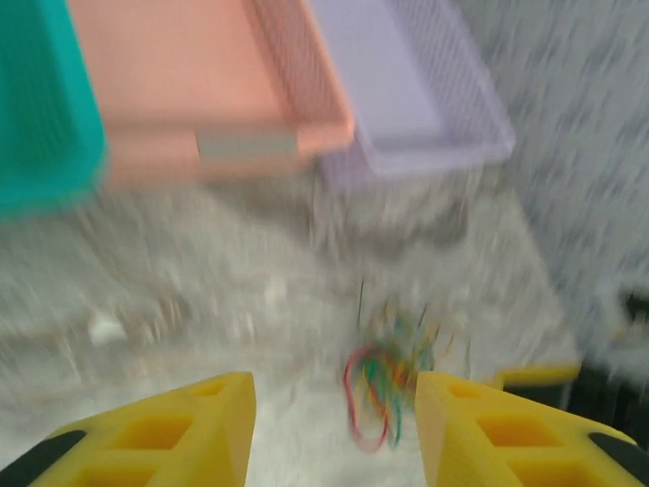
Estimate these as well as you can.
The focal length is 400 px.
In gripper coordinates, the vertical delta from the gripper's pointing axis to the teal basket at pixel x=53, y=139 is 0.029 m up.
Only counting the approach direction, the teal basket at pixel x=53, y=139 is forward of the fingertip plane by 0.156 m.
In the photo, the teal basket at pixel x=53, y=139 is found to the left of the gripper.
